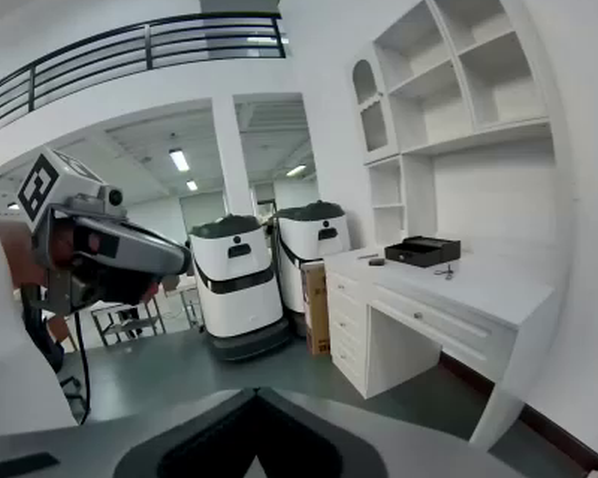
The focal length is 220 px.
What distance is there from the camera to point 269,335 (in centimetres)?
157.0

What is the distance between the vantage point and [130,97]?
5.970 feet

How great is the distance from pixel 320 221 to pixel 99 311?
247.6 cm

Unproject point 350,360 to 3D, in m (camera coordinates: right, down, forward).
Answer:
(0.312, 0.674, 1.169)

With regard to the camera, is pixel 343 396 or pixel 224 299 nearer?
pixel 343 396

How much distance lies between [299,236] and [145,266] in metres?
1.557

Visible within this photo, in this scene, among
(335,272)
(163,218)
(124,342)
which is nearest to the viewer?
(335,272)

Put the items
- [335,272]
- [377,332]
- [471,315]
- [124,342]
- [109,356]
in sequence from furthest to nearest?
[124,342] → [109,356] → [335,272] → [377,332] → [471,315]

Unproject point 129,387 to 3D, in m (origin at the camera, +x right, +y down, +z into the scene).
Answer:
(-1.291, 1.113, 1.199)

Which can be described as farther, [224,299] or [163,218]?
[163,218]

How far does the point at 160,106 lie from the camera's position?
1.966 meters

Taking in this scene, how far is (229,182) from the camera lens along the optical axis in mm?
2218

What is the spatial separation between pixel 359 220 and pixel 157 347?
2.255 meters

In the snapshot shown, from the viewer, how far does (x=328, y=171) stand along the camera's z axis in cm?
227.3

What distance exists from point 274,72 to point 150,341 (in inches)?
128.60

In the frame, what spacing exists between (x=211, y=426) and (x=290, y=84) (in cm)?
297.4

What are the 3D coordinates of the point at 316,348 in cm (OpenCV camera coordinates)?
(14.2, 77.8, 151.1)

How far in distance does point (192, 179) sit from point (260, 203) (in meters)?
1.663

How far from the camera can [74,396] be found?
0.877 metres

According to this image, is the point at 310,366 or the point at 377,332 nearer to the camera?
the point at 377,332

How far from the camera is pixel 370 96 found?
1231 mm

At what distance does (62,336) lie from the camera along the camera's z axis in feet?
5.378

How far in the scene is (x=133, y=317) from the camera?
2.205 m
